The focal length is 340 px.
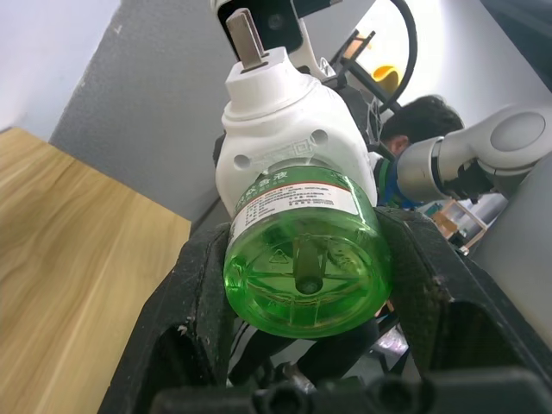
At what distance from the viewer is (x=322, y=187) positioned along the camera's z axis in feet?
0.294

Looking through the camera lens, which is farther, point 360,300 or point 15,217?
point 15,217

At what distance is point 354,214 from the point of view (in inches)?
3.21

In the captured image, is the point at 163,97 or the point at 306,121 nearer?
the point at 306,121

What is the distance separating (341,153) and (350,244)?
0.039 meters

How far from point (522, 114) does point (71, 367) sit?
1.356 ft

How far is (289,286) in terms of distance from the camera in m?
0.090

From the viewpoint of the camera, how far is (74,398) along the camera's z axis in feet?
0.810

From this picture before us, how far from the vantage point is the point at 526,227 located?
0.808 ft

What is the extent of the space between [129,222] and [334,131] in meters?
0.396

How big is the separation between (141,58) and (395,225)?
0.679m

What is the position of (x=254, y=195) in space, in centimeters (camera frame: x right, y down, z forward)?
(-0.6, -0.3, 9.4)

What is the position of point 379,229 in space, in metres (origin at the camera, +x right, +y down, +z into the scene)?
(0.026, 0.006, 0.086)

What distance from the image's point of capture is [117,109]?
690mm

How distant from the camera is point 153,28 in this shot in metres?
0.605

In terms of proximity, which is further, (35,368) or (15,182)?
(15,182)

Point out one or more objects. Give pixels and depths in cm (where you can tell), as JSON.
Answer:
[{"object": "person", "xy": [422, 120]}, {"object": "heater", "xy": [284, 129], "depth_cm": 10.8}, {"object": "bottle", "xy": [302, 259], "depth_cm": 8.5}]

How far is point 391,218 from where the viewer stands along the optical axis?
88 mm
